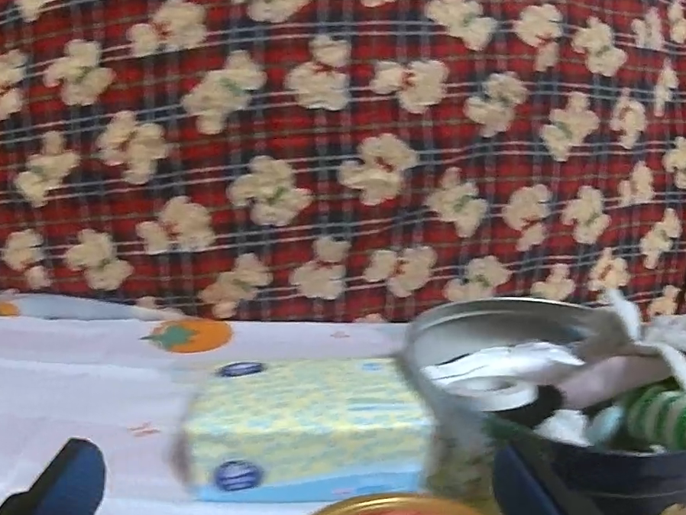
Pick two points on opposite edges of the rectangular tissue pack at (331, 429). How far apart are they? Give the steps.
True size ≈ 13.2 cm
Edges: (178, 433), (433, 428)
Size in the image = √((433 − 178)² + (433 − 428)²) = 255 px
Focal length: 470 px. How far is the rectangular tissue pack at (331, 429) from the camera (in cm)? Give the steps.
Depth = focal length × true size / size in the image = 470 × 13.2 / 255 = 24.3 cm
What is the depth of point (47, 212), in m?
0.449
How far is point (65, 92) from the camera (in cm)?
39.9
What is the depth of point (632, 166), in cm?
46.3
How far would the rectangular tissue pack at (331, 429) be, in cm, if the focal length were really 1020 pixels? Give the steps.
Depth = focal length × true size / size in the image = 1020 × 13.2 / 255 = 52.8 cm
